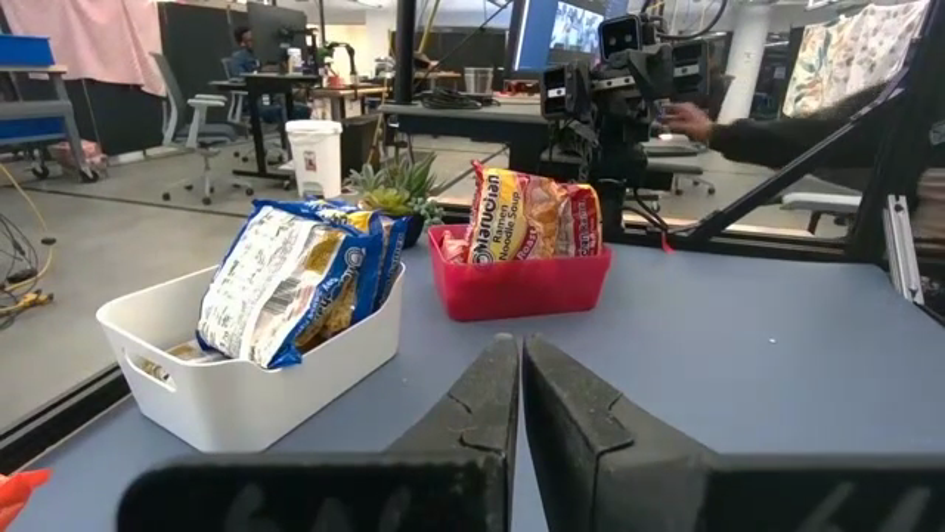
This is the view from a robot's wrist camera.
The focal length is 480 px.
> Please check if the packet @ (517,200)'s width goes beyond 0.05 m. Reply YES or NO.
YES.
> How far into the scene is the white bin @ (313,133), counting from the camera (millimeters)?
I'd estimate 3908 mm.
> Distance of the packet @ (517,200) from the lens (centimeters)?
Roughly 46.6 cm from the viewpoint.
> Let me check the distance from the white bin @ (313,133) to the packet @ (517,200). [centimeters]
~385.3 cm
